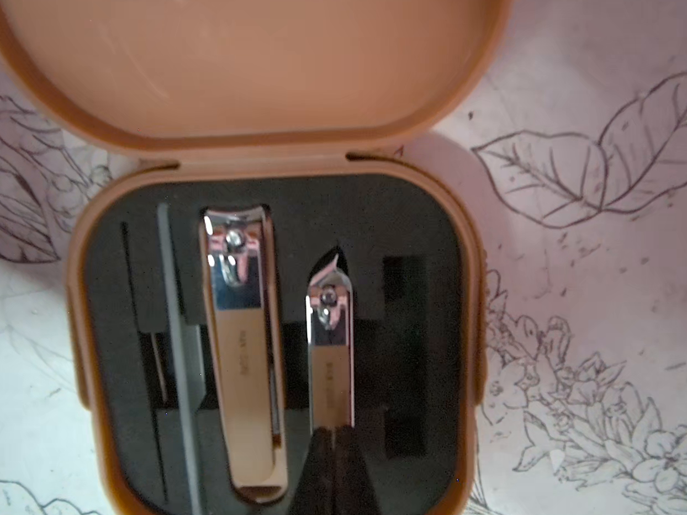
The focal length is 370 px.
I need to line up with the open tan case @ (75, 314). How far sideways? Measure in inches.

2.7 in to the left

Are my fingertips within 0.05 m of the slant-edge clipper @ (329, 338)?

yes

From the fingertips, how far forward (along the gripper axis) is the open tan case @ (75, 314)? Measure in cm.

1.6 cm

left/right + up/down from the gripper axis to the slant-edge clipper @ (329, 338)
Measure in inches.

0.1 in to the left and 0.8 in up

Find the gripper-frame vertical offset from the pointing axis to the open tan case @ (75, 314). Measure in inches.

1.1 in up

